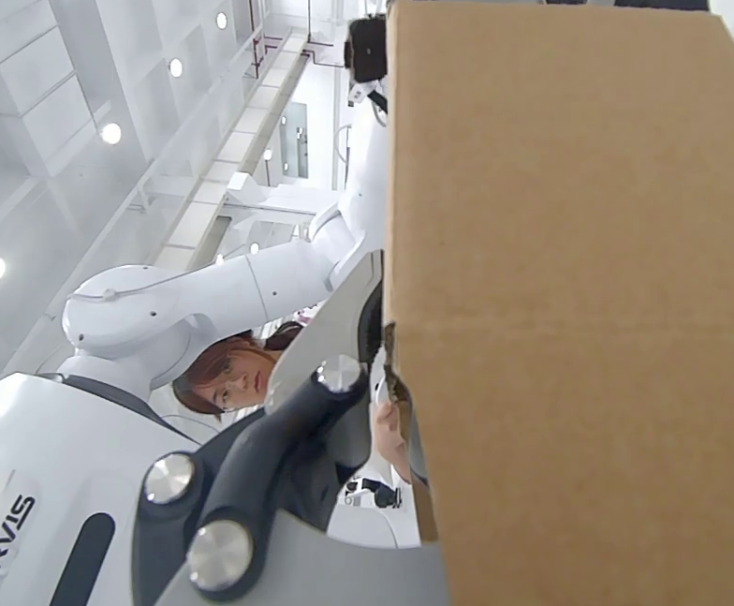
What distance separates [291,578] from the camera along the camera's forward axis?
6.2 centimetres

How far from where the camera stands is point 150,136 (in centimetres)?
515.3

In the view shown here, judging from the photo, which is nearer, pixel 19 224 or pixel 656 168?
pixel 656 168

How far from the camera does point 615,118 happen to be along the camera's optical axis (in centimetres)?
7.8

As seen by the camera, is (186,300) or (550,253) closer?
(550,253)

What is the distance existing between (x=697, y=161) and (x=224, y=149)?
658.9cm

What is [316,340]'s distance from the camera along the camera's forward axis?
97 mm

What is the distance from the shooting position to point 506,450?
0.06 metres

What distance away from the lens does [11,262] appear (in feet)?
13.55

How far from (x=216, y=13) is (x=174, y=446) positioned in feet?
21.79

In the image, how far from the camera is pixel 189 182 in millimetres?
5640

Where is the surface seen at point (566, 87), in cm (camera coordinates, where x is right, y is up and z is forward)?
(4.1, 4.4, 8.1)

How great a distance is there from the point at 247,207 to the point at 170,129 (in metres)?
1.30

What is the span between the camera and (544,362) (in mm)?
63

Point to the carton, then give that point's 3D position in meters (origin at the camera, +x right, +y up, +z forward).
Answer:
(617, 296), at (0.039, 0.001, 0.066)

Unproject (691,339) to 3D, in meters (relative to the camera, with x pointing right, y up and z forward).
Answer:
(0.049, -0.006, 0.063)

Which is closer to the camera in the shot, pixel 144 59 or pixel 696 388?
pixel 696 388

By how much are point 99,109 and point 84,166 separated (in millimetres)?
646
